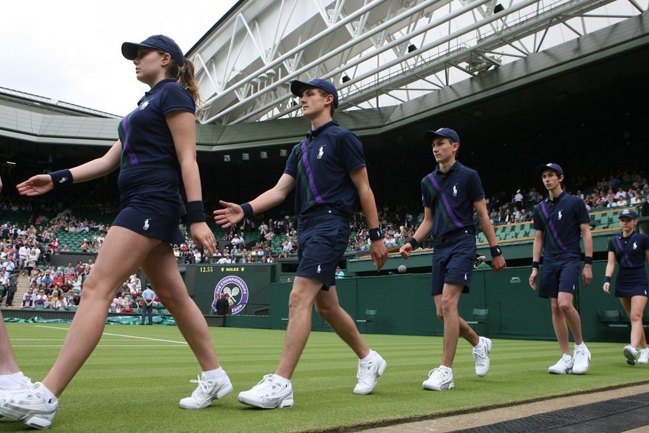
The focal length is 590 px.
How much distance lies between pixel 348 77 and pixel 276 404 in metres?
32.9

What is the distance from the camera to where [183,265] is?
2948 cm

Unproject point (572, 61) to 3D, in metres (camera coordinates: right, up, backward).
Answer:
(10.01, 6.26, -23.95)

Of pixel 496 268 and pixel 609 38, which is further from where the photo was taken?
pixel 609 38

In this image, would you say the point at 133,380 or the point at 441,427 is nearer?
the point at 441,427

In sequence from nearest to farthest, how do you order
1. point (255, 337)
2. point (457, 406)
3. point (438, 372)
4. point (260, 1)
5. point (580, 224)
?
point (457, 406)
point (438, 372)
point (580, 224)
point (255, 337)
point (260, 1)

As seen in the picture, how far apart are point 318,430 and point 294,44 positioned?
92.4ft

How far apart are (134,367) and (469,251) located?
3.69 metres

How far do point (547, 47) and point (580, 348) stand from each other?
23.8m

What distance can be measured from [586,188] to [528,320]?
56.4 feet

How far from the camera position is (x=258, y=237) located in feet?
124

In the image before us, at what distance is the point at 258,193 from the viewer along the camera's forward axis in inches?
1799

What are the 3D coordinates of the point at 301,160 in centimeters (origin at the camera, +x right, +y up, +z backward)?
(-16, 39, -415)

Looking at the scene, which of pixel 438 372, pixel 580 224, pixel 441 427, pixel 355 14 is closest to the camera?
pixel 441 427

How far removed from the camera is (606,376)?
5.59 m

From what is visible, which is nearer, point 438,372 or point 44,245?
point 438,372

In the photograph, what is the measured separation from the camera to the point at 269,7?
29078 mm

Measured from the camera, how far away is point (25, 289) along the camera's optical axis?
27.7 meters

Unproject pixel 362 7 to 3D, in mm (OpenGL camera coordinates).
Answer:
(1502, 8241, -23406)

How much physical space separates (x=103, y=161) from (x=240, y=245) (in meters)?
30.1

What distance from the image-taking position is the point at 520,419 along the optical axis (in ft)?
10.8

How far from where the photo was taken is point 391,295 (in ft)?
59.8

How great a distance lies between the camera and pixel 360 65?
115 ft
